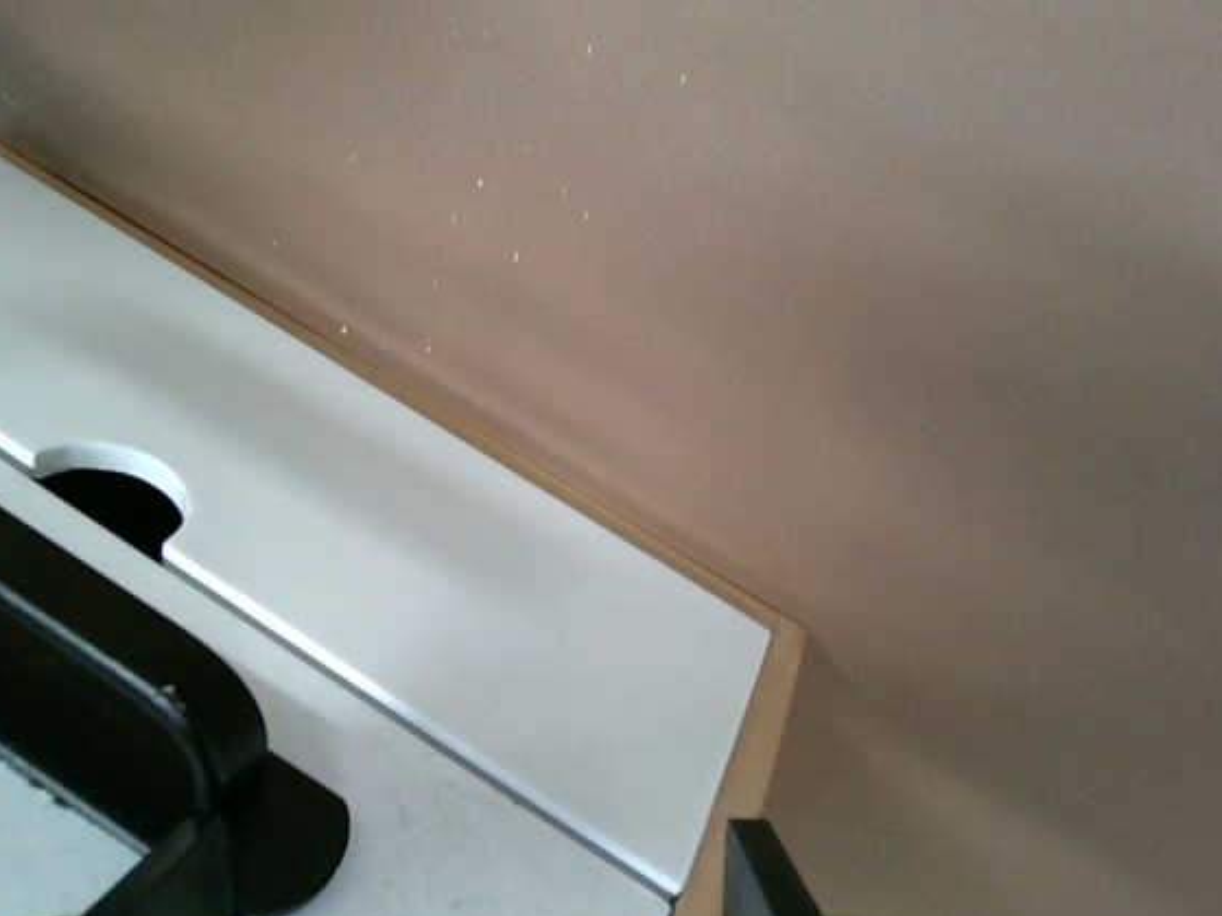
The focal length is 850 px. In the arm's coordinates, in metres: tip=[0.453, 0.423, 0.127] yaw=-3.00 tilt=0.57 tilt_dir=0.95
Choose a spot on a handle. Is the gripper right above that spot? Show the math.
Handle: at (36, 680)
Spot straight below the gripper: (497, 816)
Error right in the picture: about -0.067 m
Error up in the picture: about 0.041 m
Picture right, in the arm's axes = (cos(yaw), sin(yaw)) = (cos(-3.00), sin(-3.00)) = (-0.990, -0.141)
Picture up, in the arm's axes = (-sin(yaw), cos(yaw)) = (0.141, -0.990)
Move = error right * picture right + error up * picture up = -0.067 * (-0.990, -0.141) + 0.041 * (0.141, -0.990) = (0.072, -0.031) m
Goal = tip + move = (0.453, 0.423) + (0.072, -0.031) = (0.525, 0.392) m
Distance to move = sqrt(0.072^2 + (-0.031)^2) = 0.078 m
Lined up (within 0.02 m)? 0.078 >= 0.02, so no
